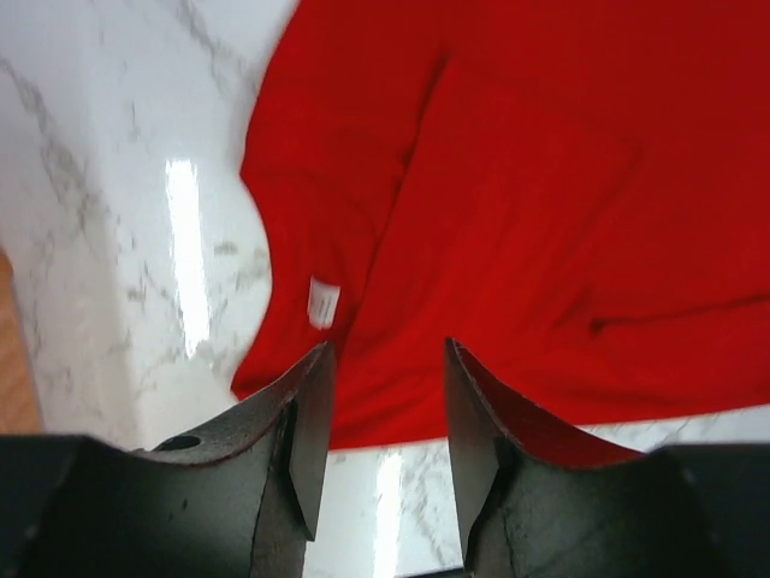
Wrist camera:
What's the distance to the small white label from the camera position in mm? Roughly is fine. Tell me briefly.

303 millimetres.

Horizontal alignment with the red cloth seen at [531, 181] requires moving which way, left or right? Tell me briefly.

Right for the red cloth.

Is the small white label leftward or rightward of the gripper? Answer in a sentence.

I'd say left.

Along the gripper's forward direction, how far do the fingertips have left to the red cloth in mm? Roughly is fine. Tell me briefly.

About 176 millimetres, forward only.

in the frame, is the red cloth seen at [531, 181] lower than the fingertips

No.

